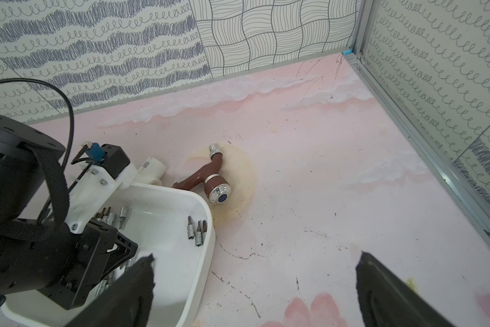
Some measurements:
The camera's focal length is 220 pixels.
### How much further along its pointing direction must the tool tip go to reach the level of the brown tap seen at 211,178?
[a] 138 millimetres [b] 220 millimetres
b

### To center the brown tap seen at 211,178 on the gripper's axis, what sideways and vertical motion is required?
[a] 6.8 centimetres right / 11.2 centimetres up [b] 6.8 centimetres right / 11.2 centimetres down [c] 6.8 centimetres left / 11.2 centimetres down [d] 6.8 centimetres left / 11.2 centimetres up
c

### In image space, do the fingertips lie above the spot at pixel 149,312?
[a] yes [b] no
a

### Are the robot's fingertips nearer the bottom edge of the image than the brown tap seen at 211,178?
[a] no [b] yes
b

